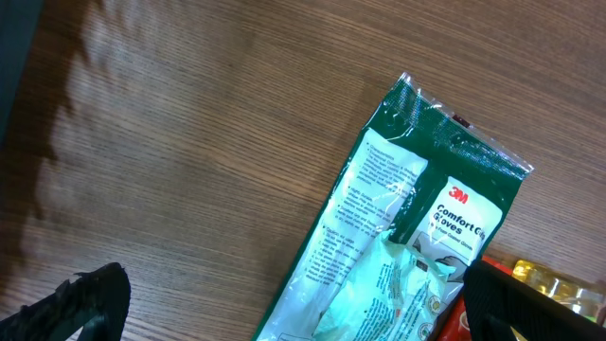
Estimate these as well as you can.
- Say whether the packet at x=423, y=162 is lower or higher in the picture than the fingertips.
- In the picture, the packet at x=423, y=162 appears higher than the fingertips.
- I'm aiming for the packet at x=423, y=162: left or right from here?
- I'd say right.
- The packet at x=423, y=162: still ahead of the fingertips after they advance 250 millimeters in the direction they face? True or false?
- False
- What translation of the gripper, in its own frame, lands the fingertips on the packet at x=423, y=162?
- It's 90 millimeters to the right, 22 millimeters down and 137 millimeters forward in the gripper's frame.
